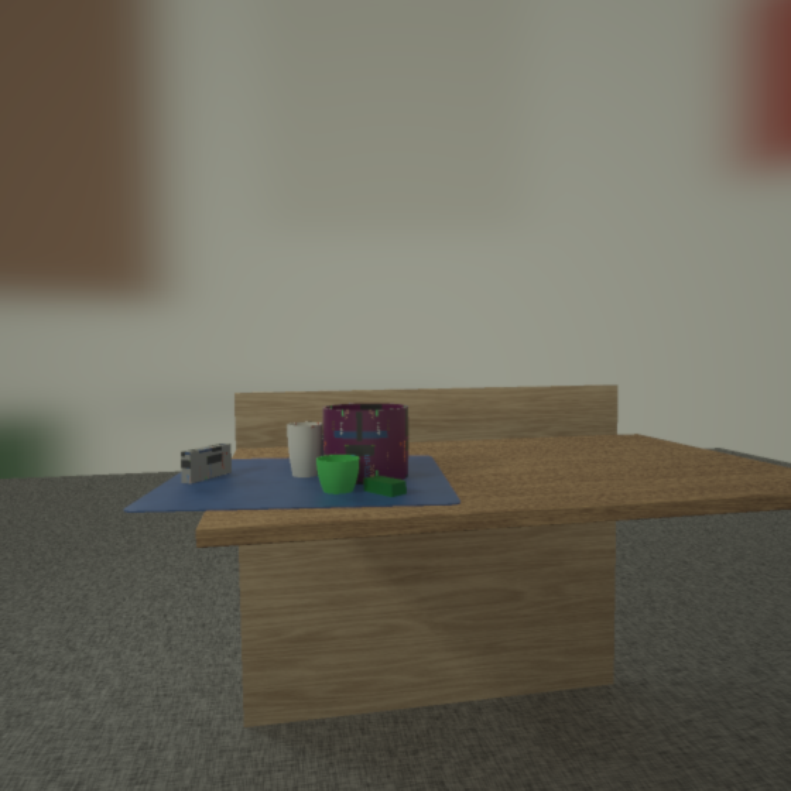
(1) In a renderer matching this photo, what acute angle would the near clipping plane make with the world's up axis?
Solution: 4 degrees
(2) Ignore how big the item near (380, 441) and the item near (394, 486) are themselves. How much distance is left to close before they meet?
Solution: 3.0 cm
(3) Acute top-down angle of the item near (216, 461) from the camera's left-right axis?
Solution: 66 degrees
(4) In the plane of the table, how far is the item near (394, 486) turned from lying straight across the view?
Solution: 45 degrees
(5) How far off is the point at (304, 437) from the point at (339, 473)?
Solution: 16.6 cm
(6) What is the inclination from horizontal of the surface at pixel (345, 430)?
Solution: 90 degrees
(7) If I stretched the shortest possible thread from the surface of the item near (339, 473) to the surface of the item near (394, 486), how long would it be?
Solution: 1.1 cm
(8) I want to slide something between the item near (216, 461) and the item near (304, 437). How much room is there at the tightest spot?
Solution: 12.0 cm
